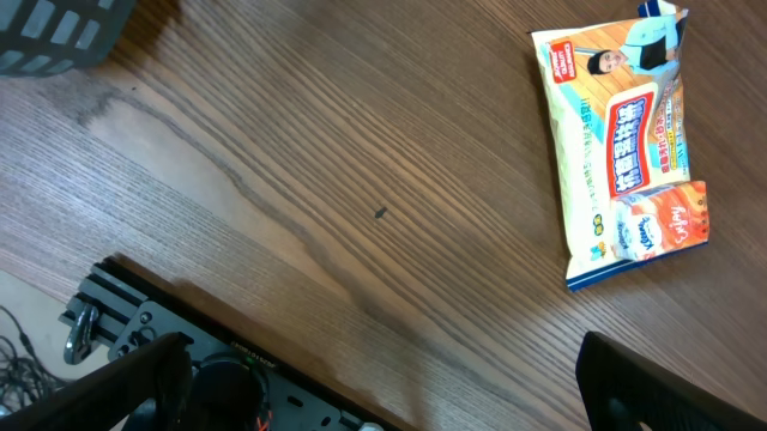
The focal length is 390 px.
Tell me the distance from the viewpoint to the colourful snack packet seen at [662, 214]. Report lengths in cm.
~31.5 centimetres
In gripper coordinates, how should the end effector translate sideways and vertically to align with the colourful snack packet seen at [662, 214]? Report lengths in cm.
22.7 centimetres right, 6.5 centimetres down
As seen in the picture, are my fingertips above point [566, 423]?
yes
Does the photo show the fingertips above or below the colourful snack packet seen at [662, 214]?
below
